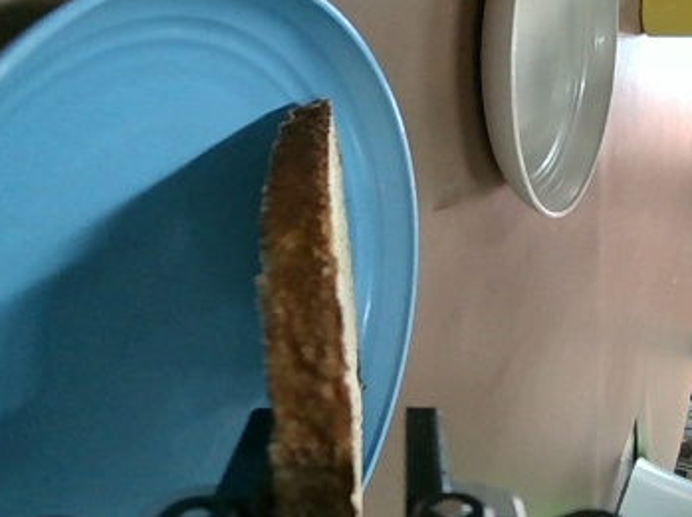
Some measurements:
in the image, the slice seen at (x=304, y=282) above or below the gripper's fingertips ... Above.
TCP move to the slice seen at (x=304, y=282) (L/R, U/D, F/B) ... Left by 5 mm / up by 45 mm / back by 31 mm.
